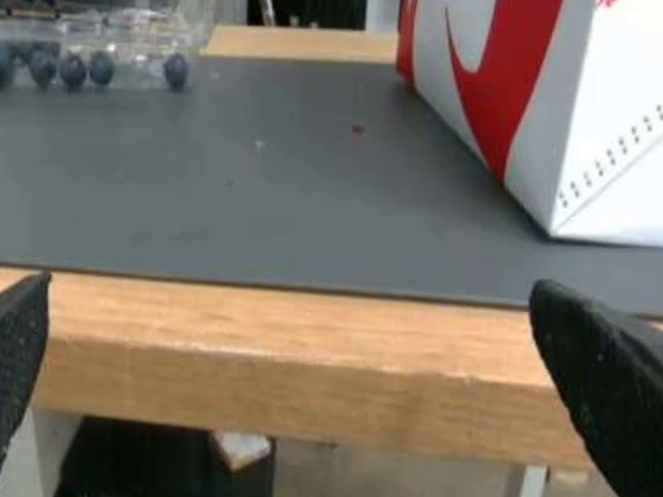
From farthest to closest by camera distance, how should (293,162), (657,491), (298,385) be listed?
(293,162), (298,385), (657,491)

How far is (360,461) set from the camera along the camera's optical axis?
1.344 meters

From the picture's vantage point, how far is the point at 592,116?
21.0cm

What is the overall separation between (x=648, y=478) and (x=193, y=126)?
0.293m

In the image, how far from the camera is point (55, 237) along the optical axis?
0.196 meters

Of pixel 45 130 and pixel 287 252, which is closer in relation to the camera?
pixel 287 252

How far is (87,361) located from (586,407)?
120 mm

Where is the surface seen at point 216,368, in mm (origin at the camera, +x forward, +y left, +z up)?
(152, 31, -24)

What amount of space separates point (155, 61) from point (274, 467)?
1.000 meters

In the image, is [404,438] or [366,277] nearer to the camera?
[404,438]

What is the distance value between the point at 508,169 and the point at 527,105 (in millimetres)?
25

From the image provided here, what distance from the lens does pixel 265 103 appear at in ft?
1.324

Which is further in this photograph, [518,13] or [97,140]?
[97,140]

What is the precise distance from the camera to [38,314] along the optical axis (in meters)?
0.105

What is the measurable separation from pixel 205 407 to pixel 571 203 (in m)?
0.141

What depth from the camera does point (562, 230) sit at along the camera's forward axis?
0.730ft

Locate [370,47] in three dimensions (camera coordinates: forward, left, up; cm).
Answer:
(67.4, -4.0, 17.1)

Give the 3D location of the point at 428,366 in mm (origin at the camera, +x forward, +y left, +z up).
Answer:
(154, -24, -23)

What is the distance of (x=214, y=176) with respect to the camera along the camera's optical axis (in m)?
0.267

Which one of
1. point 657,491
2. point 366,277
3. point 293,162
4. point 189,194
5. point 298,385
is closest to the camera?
point 657,491

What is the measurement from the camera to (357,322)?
0.557 feet

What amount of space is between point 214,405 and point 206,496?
3.428ft

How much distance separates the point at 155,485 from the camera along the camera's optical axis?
111.6cm
